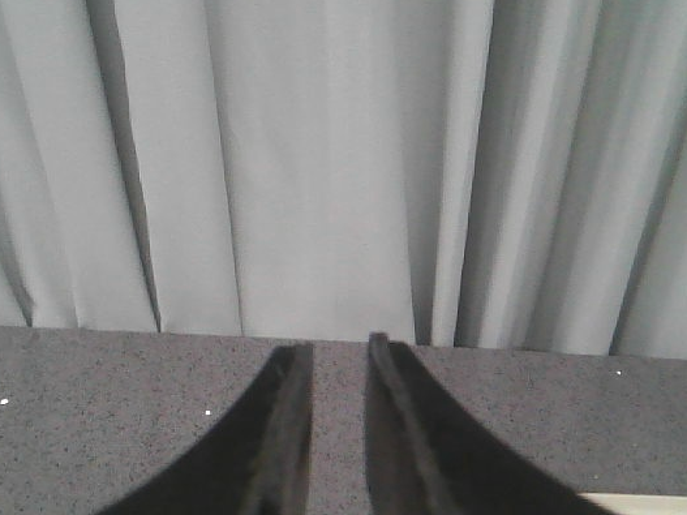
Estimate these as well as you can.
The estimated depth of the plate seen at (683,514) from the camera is 52 cm.
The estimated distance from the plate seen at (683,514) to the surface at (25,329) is 65 cm.
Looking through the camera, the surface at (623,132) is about 61 cm away.
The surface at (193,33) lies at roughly 54 cm from the camera.
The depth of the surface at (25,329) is 69 cm.
